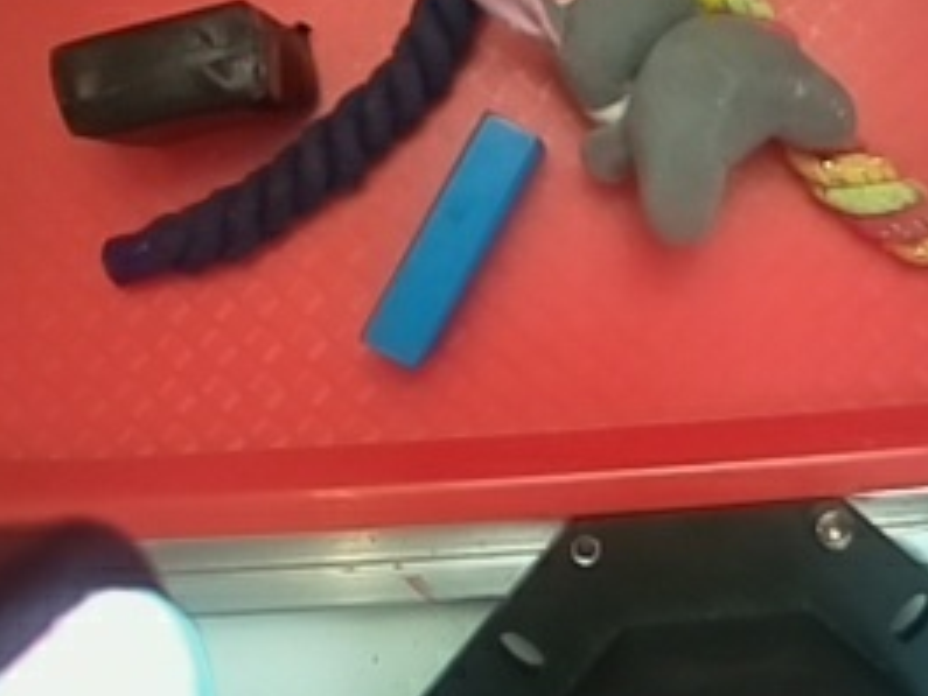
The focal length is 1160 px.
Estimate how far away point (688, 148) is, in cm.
25.0
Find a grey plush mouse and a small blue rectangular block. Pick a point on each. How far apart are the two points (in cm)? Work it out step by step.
Grey plush mouse: at (684, 89), depth ≈ 25.1 cm
Small blue rectangular block: at (499, 159), depth ≈ 27.2 cm
Offset across the image ≈ 4.5 cm
Depth offset = 27.2 - 25.1 = 2.1 cm
Distance = √(offset across the image² + depth offset²) = √(4.5² + 2.1²) = 5.0 cm
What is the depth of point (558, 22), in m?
0.27
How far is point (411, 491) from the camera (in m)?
0.28
